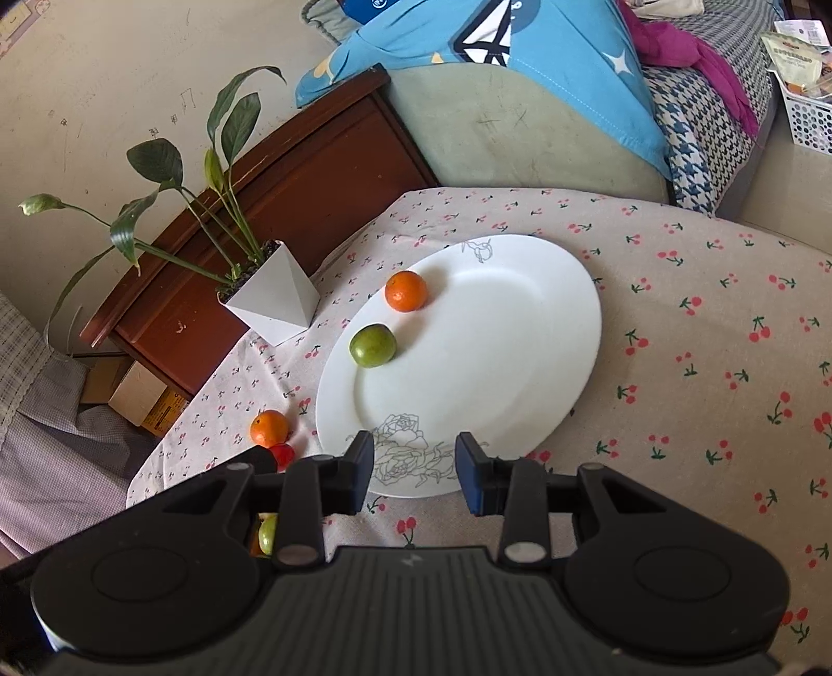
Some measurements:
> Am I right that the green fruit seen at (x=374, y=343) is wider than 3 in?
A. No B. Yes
A. No
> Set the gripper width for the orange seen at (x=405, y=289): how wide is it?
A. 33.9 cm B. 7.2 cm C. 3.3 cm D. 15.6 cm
C. 3.3 cm
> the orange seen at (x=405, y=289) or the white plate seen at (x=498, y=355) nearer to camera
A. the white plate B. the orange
A. the white plate
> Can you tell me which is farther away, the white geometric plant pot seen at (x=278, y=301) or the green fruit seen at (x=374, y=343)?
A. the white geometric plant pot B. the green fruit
A. the white geometric plant pot
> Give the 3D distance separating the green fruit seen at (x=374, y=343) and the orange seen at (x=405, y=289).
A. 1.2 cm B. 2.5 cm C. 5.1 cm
C. 5.1 cm
